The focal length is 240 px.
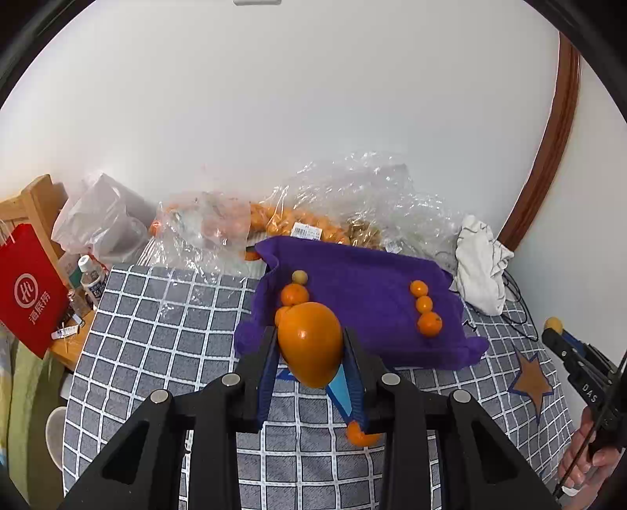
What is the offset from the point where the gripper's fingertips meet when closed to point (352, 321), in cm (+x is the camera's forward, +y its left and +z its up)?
(23.1, -6.6, -4.0)

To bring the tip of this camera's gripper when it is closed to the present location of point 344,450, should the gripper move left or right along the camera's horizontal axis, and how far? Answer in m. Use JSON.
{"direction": "right", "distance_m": 0.041}

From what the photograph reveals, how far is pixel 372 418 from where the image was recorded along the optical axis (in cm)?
6.3

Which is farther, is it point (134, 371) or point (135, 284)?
point (135, 284)

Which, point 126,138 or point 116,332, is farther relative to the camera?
point 126,138

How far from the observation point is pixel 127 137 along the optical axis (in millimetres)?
375

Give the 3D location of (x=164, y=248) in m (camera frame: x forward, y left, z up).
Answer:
(0.347, 0.241, 0.040)

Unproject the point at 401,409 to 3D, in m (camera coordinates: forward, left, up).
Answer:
(0.060, -0.027, -0.041)

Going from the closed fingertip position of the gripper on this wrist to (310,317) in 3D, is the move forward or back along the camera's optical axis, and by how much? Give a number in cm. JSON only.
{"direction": "back", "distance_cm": 2.5}

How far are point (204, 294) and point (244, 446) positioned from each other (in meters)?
0.229

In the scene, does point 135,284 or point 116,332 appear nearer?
point 116,332

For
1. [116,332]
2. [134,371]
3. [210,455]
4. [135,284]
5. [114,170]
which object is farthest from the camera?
[114,170]

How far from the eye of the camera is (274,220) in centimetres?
46.8

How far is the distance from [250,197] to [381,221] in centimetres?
29.6

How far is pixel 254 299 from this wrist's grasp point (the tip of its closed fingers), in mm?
206

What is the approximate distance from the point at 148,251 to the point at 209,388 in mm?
440

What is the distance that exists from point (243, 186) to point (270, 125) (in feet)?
0.502

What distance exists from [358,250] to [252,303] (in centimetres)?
22.2

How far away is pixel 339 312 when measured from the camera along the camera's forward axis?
0.369 meters

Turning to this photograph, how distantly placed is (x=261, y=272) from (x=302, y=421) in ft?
0.818

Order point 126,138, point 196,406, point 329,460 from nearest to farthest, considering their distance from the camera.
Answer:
point 196,406 → point 329,460 → point 126,138

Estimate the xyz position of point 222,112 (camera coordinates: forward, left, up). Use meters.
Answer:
(0.382, 0.174, 0.320)

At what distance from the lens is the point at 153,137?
0.393 meters

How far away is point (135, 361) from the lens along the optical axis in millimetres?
248

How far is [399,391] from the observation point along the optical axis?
0.224ft

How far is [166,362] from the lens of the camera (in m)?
0.263

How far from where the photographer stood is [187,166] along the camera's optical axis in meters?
0.456
